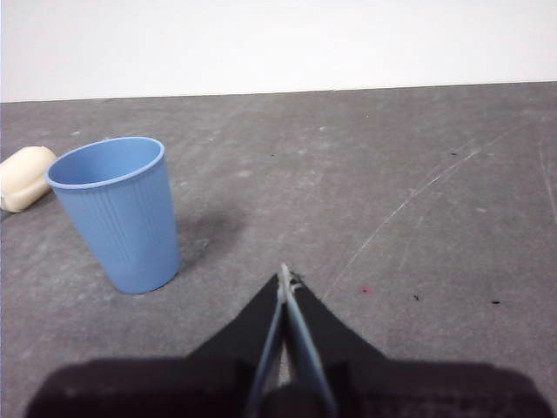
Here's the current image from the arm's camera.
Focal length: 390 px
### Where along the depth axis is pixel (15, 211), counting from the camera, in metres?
0.441

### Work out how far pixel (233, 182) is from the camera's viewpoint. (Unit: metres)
0.465

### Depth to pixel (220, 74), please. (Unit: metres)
0.749

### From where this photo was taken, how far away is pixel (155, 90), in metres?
0.794

